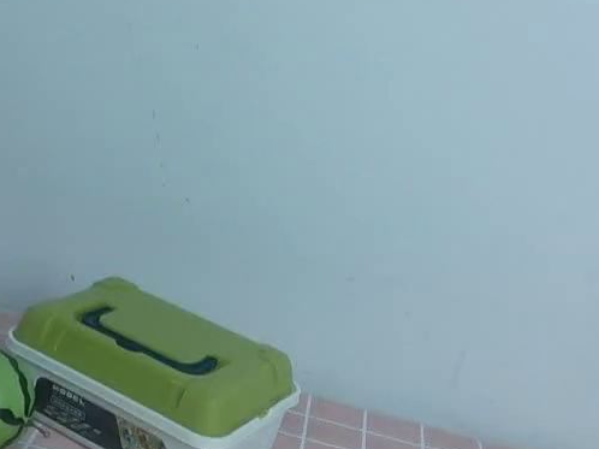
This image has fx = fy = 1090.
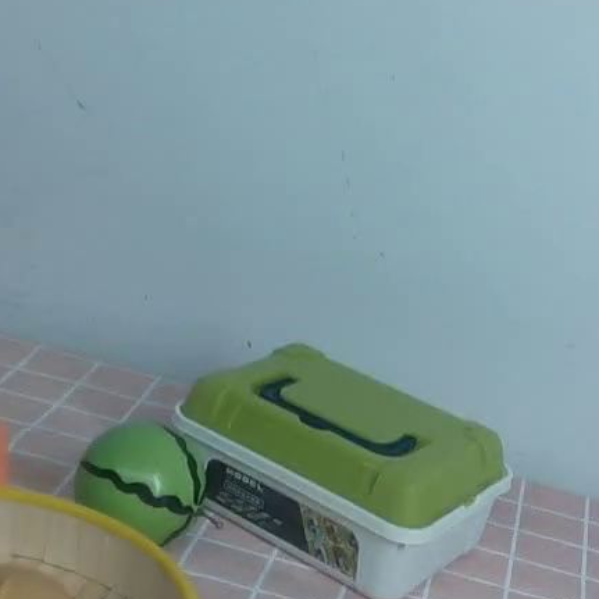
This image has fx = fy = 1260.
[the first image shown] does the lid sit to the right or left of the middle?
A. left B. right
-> A. left
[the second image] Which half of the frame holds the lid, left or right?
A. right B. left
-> A. right
